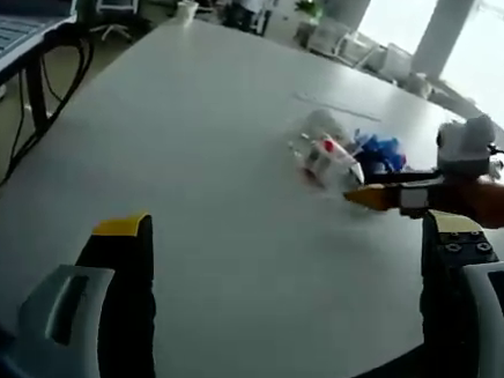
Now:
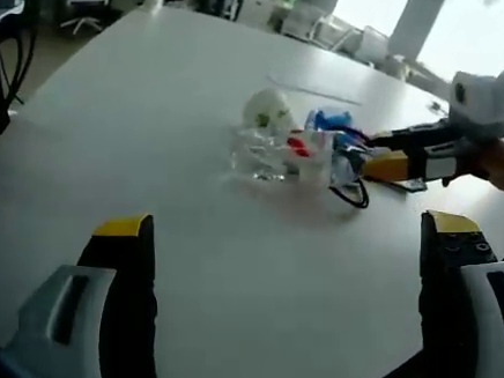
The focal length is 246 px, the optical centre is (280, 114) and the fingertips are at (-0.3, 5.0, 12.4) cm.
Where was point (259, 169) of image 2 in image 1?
[283, 176]
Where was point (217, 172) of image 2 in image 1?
[240, 180]
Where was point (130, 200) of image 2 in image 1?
[156, 200]
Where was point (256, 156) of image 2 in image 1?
[281, 164]
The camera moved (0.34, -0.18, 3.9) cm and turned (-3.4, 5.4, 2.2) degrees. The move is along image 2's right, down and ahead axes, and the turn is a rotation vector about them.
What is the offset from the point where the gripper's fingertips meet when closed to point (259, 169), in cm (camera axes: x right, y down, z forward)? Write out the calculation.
In image 1: (283, 176)
Lens distortion: small
Without the rotation = (283, 176) rotated by (3.4, -5.4, -2.2) degrees = (262, 161)
Parallax in y = 161 - 169 = -8 px, too small to triangulate
Estimated depth ~ 28.5 cm
Right of the camera = (x - centre x) * depth / focal length = (259 - 280) * 28.5 / 246 = -2.4 cm
Down from the camera = (y - centre y) * depth / focal length = (169 - 114) * 28.5 / 246 = 6.4 cm
From the fingertips = (right, down, depth) - fingertips = (-2.4, 6.4, 28.5) - (-0.3, 5.0, 12.4) = (-2.1, 1.4, 16.1) cm
Would the fingertips close on that exact spot? no
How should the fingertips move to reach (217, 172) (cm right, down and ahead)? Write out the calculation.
In image 1: (240, 180)
Lens distortion: small
Without the rotation = (240, 180) rotated by (3.4, -5.4, -2.2) degrees = (219, 168)
Parallax in y = 168 - 172 = -4 px, too small to triangulate
Estimated depth ~ 27.6 cm
Right of the camera ~ -7.4 cm
Down from the camera ~ 6.8 cm
From the fingertips = (right, down, depth) - fingertips = (-7.4, 6.8, 27.6) - (-0.3, 5.0, 12.4) = (-7.1, 1.8, 15.2) cm
Would the fingertips close on that exact spot? no
